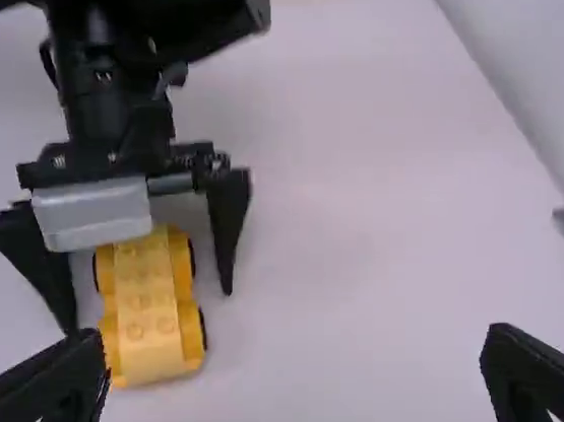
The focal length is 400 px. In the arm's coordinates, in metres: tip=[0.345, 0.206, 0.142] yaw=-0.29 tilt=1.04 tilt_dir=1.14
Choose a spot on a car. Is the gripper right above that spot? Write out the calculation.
Car: at (145, 311)
Spot straight below the gripper: (229, 416)
Error right in the image ≈ -0.055 m
Error up in the image ≈ 0.048 m
Image right, in the arm's axes = (cos(yaw), sin(yaw)) = (cos(-0.29), sin(-0.29)) = (0.958, -0.286)
Image up, in the arm's axes = (-sin(yaw), cos(yaw)) = (0.286, 0.958)
Move = error right × image right + error up × image up = -0.055 × (0.958, -0.286) + 0.048 × (0.286, 0.958) = (-0.039, 0.062) m
Target = tip + move = (0.345, 0.206) + (-0.039, 0.062) = (0.306, 0.268) m
Distance to move = √((-0.039)² + 0.062²) = 0.073 m
Lined up (within 0.02 m)? 0.073 ≥ 0.02, so no
